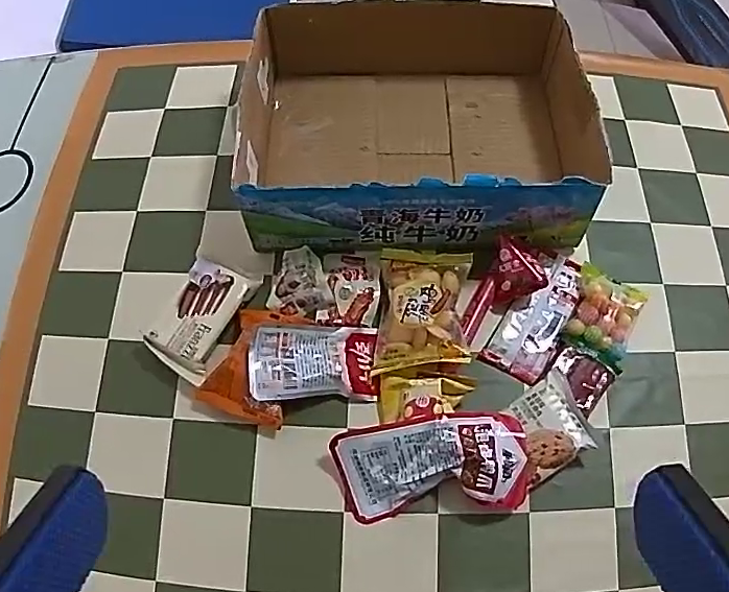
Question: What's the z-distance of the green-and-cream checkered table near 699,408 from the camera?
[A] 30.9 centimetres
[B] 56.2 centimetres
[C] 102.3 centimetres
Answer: [B] 56.2 centimetres

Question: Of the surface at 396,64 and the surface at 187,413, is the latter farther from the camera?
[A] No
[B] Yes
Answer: [A] No

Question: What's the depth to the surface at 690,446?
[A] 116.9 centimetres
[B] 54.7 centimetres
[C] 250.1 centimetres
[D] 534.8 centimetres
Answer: [B] 54.7 centimetres

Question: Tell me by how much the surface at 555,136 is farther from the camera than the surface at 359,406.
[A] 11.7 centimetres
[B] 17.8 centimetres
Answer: [A] 11.7 centimetres

